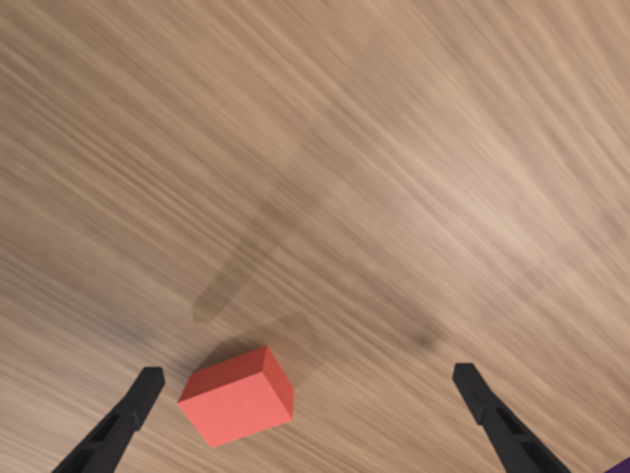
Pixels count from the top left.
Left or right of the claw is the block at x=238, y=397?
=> Confirmed: left.
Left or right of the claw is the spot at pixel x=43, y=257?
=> Confirmed: left.
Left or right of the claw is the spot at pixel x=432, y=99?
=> Confirmed: right.
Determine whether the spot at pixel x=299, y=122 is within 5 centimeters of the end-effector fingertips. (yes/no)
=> No.
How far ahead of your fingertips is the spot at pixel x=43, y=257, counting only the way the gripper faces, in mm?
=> Looks like 15 millimeters.
